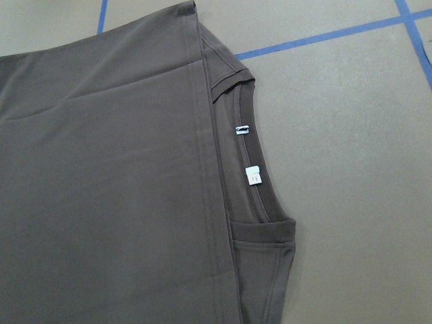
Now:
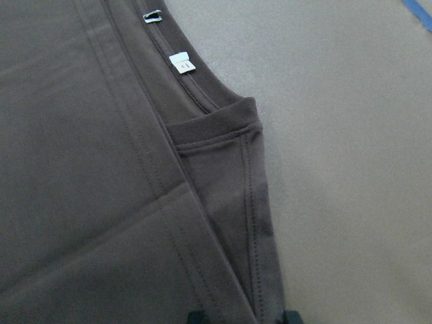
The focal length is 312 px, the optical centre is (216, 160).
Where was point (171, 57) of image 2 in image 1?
[246, 169]
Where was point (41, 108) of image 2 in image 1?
[158, 186]
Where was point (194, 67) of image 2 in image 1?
[260, 181]
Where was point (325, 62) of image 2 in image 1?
[362, 203]
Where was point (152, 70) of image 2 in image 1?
[232, 175]
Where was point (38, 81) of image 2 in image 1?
[160, 164]
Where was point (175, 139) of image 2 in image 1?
[234, 235]
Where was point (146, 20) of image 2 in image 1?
[237, 132]
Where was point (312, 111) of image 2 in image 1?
[337, 244]
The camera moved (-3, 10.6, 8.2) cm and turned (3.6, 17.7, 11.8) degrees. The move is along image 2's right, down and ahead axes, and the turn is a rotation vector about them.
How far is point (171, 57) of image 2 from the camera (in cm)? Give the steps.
In image 1: (246, 169)
Lens distortion: small
Corrected for the turn = (246, 169) rotated by (-3.6, -17.7, -11.8) degrees = (152, 193)
Disparity in y = 193 - 57 = 136 px
Pixels from centre = 193 - 160 = 33 px
Depth = (focal length * move down - pixels from centre * move ahead) / disparity = (312 * 10.6 - 33 * 8.2) / 136 = (3307.2 - 270.6) / 136 = 3036.6 / 136 = 22.3 cm
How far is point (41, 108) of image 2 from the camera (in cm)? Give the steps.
In image 1: (158, 186)
Lens distortion: small
Corrected for the turn = (158, 186) rotated by (-3.6, -17.7, -11.8) degrees = (58, 233)
Disparity in y = 233 - 108 = 125 px
Pixels from centre = 233 - 160 = 73 px
Depth = (focal length * move down - pixels from centre * move ahead) / disparity = (312 * 10.6 - 73 * 8.2) / 125 = (3307.2 - 598.6) / 125 = 2708.6 / 125 = 21.7 cm
